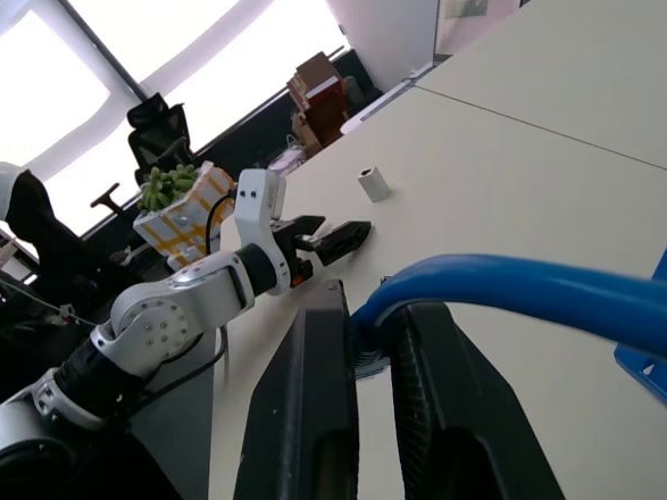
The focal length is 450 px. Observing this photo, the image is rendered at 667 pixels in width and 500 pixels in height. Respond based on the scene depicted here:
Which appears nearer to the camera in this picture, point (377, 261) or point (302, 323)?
point (302, 323)

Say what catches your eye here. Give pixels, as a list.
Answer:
- blue cable (530,286)

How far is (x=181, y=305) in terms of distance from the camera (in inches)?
14.16

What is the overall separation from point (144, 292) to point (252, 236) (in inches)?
4.28

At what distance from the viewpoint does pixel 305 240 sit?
451mm

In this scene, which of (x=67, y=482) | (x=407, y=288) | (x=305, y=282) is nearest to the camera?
(x=407, y=288)

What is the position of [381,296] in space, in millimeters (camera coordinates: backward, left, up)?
(-77, -8, -8)

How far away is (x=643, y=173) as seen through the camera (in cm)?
33.2

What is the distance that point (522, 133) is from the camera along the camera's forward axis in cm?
46.6

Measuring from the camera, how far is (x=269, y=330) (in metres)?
0.442

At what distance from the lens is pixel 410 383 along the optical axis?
7.0 cm

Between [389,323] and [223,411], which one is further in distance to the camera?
[223,411]

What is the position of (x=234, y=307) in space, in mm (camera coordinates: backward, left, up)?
(-391, 87, -51)

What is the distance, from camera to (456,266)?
6.2cm

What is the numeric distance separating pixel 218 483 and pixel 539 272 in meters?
0.323

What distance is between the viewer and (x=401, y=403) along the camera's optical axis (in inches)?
2.91

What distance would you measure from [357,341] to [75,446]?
354mm

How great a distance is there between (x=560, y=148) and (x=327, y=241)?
0.757ft
